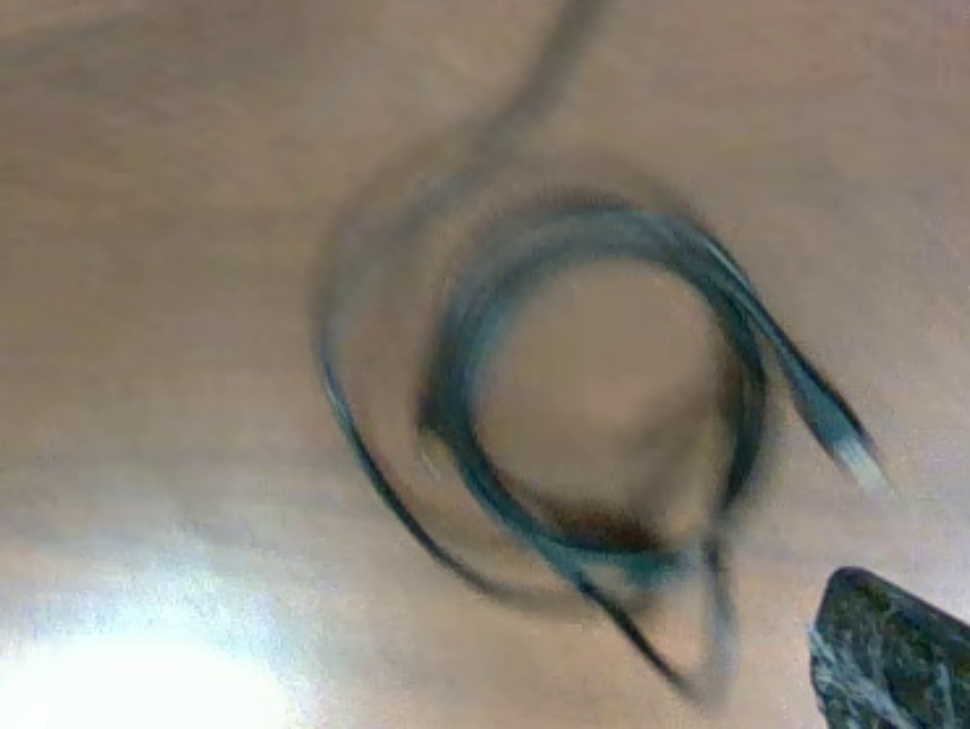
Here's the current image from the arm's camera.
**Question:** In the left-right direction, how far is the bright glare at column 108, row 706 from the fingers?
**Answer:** 16 centimeters to the left

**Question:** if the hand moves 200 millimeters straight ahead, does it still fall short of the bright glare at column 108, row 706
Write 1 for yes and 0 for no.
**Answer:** 1

